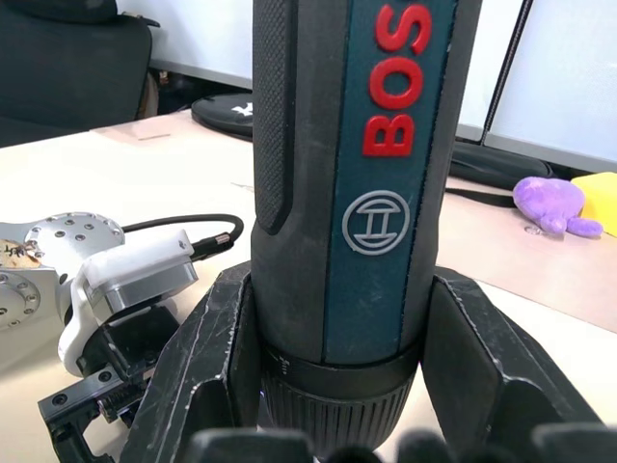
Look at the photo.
distance from the spot at (220, 115) to the spot at (211, 118) (cm)? Answer in JSON. Answer: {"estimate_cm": 2.3}
How far away does the spot at (220, 115) sit from the point where this was shot (cm)? Answer in JSON. Answer: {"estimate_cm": 71.8}
Is the spot at (211, 118) more remote from the camera than the spot at (450, 377)? Answer in JSON. Answer: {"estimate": true}
How far is the spot at (198, 373) from where the picture was taken (cm)? Answer in JSON. Answer: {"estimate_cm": 5.8}
